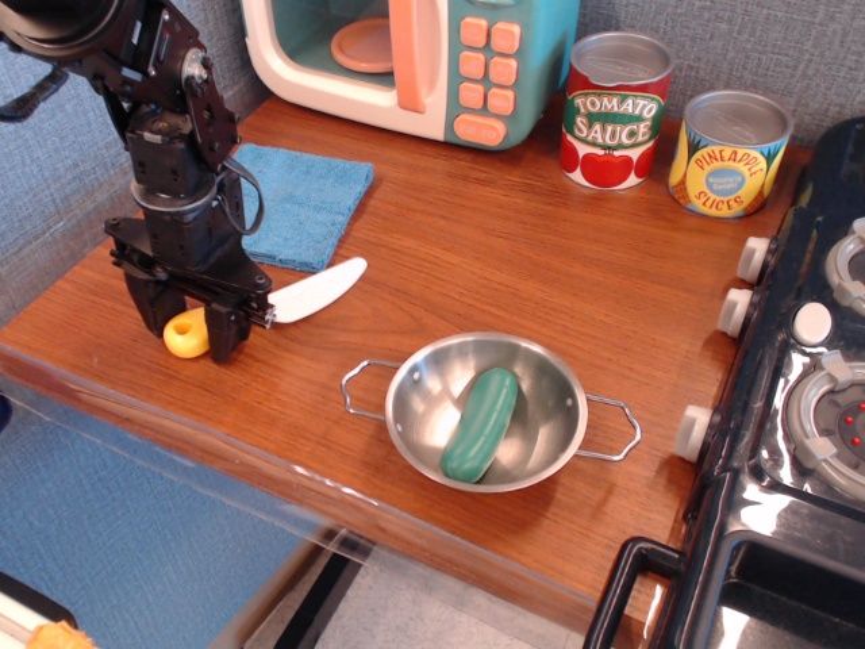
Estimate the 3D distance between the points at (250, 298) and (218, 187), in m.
0.062
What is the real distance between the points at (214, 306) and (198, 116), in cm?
10.8
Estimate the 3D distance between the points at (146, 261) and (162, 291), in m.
0.024
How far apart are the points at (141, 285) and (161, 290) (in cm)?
2.2
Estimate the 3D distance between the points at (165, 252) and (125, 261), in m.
0.039
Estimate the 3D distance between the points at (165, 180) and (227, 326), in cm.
8.6
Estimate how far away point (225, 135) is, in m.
0.395
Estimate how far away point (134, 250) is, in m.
0.449
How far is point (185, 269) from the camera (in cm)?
42.5
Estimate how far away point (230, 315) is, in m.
0.432
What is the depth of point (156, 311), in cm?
47.0
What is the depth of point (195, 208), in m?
0.396
